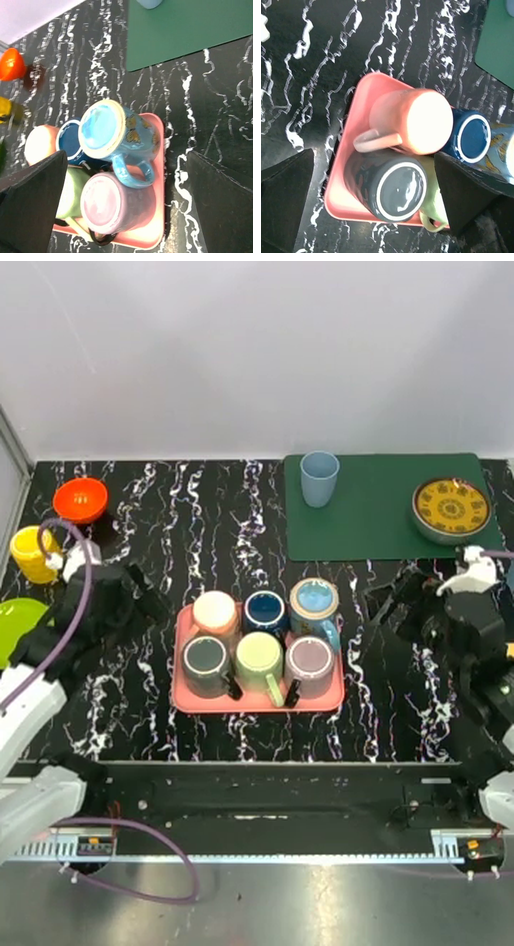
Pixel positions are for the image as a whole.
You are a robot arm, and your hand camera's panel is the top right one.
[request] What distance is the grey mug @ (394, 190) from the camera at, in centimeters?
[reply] Around 23.7 cm
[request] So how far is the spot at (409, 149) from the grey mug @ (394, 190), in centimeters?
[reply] Around 5.2 cm
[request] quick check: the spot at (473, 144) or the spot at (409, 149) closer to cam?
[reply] The spot at (409, 149)
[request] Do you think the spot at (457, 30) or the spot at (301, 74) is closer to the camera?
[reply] The spot at (301, 74)
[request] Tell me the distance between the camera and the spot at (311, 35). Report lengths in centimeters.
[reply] Around 26.2 cm
